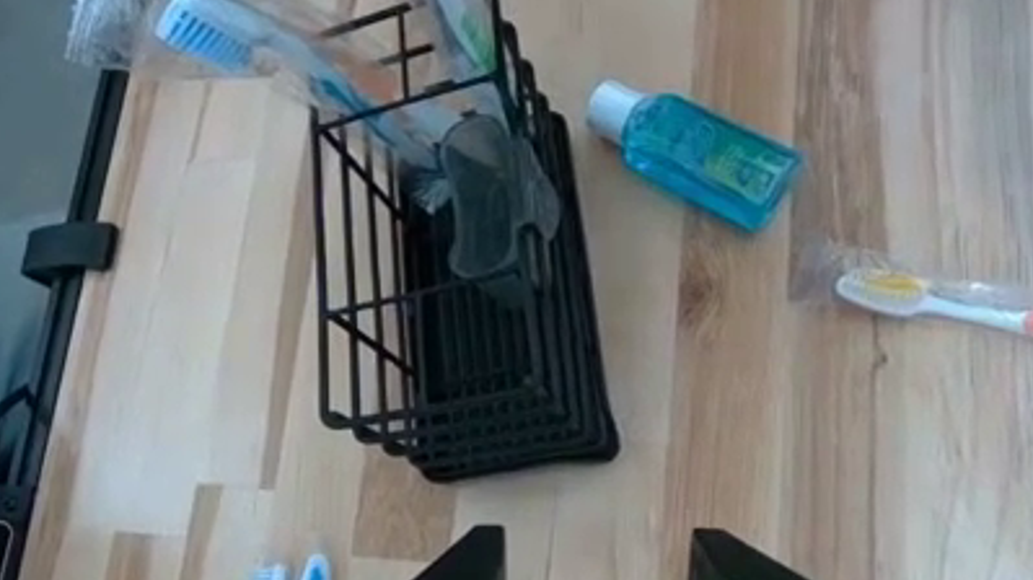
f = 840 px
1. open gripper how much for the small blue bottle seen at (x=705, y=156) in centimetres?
3.4
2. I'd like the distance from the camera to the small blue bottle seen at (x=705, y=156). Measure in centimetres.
33.6
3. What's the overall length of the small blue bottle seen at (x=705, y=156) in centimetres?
9.1
